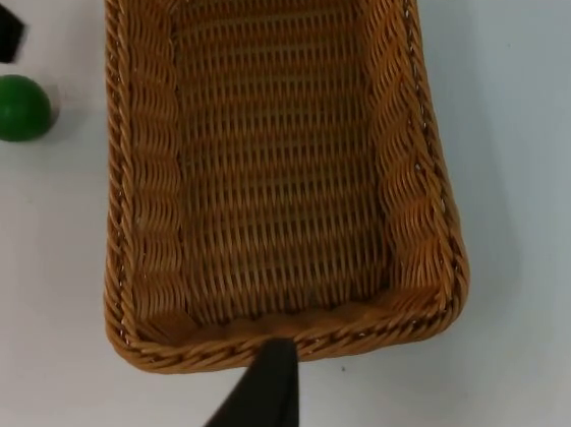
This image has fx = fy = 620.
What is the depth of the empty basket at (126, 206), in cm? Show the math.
True size ≈ 18.7 cm
Opposite edges: (109, 162), (442, 161)
Apparent size = √((442 - 109)² + (162 - 161)²) = 333 px
Distance from the camera = focal length · true size / apparent size = 620 · 18.7 / 333 = 34.8 cm
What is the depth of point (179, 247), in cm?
39.0
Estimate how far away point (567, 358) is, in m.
0.380
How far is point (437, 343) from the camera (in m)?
0.384
